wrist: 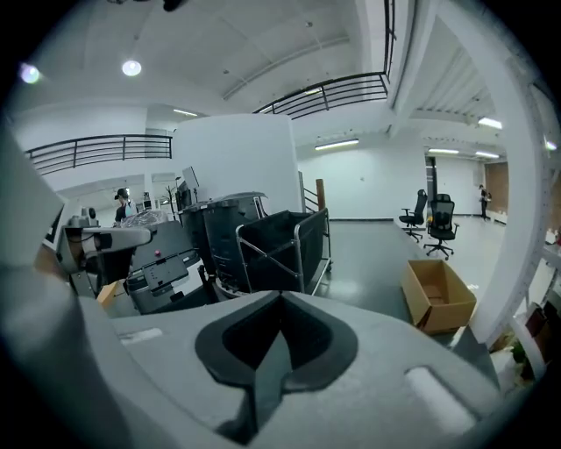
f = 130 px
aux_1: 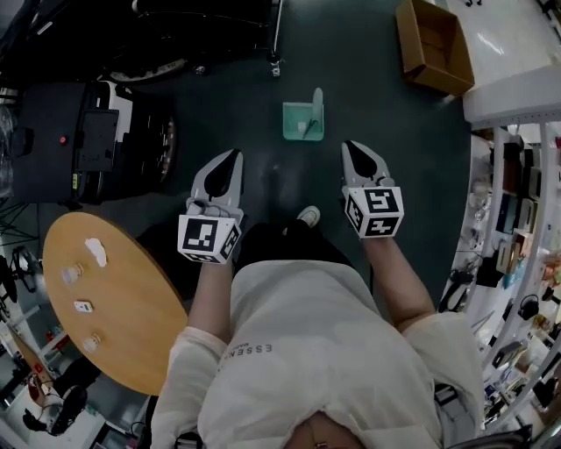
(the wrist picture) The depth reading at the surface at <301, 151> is 4.02m.
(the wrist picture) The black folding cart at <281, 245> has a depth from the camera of 0.79m.
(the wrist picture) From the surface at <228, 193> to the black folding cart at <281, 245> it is 1.64m.
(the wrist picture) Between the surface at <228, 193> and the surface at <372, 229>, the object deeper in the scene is the surface at <372, 229>.
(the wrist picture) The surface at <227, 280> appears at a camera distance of 1.27m.
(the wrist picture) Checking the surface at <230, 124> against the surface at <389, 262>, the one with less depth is the surface at <389, 262>.
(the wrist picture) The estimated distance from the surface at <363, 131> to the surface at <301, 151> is 1.99m.
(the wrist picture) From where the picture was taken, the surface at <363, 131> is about 2.82m away.
